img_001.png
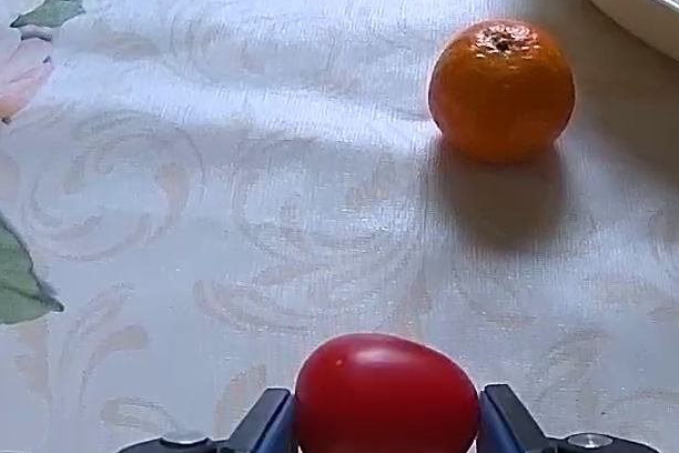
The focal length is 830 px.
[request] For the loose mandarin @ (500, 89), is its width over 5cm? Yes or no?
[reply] no
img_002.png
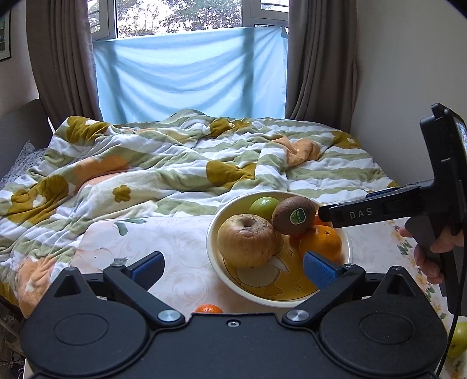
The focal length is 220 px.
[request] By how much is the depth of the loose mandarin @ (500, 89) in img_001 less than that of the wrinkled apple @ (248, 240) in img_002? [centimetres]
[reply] 3.9cm
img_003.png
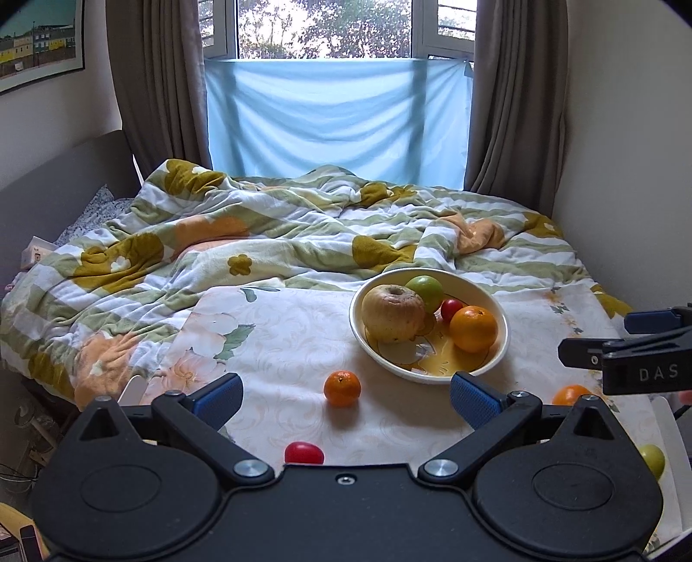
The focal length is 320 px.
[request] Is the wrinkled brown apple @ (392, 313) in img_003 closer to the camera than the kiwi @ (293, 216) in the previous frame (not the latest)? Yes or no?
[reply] no
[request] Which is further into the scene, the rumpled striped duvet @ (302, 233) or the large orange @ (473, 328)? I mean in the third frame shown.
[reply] the rumpled striped duvet
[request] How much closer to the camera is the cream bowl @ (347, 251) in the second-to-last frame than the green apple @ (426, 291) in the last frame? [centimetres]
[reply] 12.8cm
